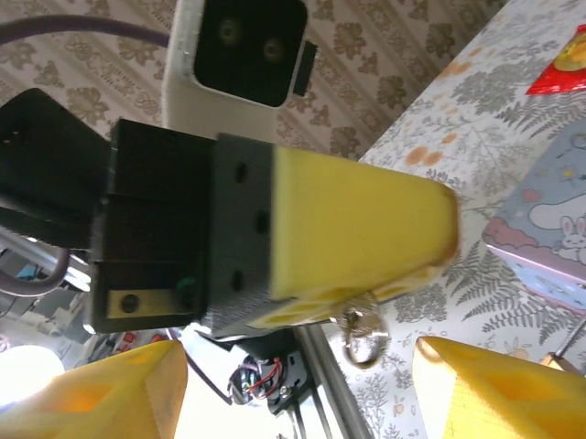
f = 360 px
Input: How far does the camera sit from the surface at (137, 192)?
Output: 4.2in
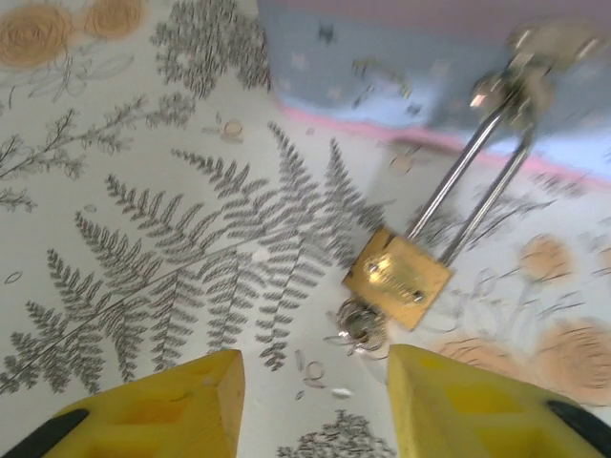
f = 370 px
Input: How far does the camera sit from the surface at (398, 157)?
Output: 6.1in
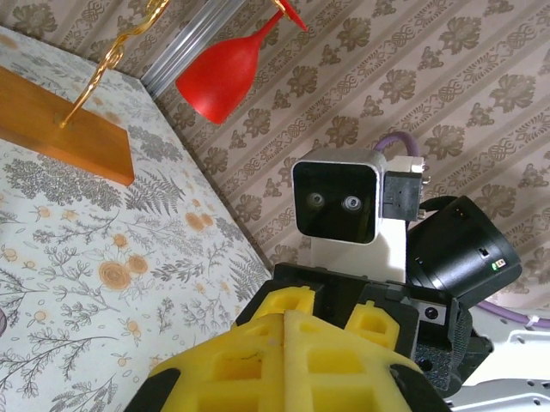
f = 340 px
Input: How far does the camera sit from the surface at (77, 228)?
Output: 15.6in
